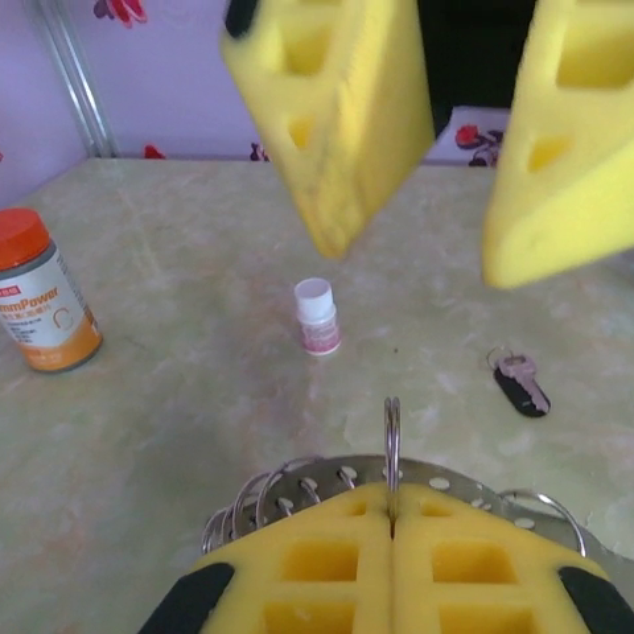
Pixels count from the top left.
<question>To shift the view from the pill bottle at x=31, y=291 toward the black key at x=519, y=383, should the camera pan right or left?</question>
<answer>Right.</answer>
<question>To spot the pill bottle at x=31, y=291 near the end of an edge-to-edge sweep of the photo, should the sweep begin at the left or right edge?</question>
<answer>Right.</answer>
